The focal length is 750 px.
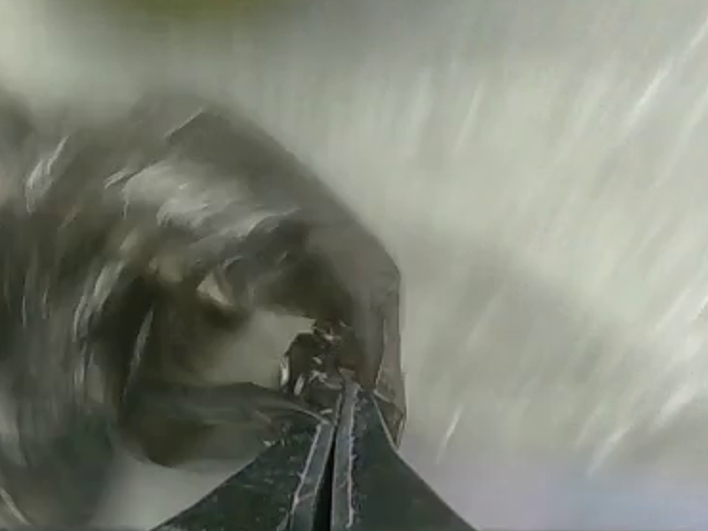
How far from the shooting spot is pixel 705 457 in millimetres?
418

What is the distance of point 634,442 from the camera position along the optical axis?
0.418 m

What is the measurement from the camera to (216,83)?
462 millimetres

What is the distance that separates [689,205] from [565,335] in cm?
11.8

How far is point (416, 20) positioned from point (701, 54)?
187mm

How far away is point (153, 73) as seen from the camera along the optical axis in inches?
18.13

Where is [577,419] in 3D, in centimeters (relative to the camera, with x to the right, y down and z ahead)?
(12.7, 8.7, 42.0)

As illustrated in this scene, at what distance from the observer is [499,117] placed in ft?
1.532

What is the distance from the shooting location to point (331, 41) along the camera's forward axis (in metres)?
0.474

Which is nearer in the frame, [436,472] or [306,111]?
[436,472]

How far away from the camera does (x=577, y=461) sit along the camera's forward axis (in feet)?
1.355

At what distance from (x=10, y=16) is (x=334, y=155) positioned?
8.47 inches

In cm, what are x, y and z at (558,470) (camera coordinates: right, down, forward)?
(11.4, 11.5, 41.1)

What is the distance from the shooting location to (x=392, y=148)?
45.7 cm

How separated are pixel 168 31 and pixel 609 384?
33.8 centimetres

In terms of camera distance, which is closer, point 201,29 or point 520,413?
point 520,413

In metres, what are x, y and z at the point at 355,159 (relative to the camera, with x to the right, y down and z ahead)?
(0.001, -0.063, 0.454)

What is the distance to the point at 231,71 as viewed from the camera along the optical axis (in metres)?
0.464

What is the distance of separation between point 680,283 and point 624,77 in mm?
137

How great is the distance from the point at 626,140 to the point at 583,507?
22.5cm
